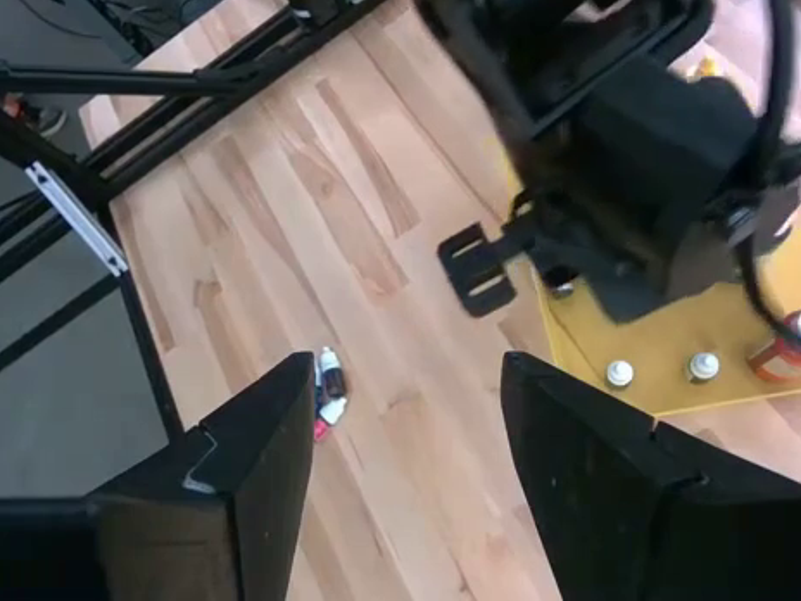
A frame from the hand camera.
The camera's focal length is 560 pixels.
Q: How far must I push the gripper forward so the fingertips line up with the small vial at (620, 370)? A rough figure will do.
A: About 27 centimeters
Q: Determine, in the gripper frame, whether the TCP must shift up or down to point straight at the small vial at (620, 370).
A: Down
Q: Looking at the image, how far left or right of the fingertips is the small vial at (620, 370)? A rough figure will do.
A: Right 18 centimeters
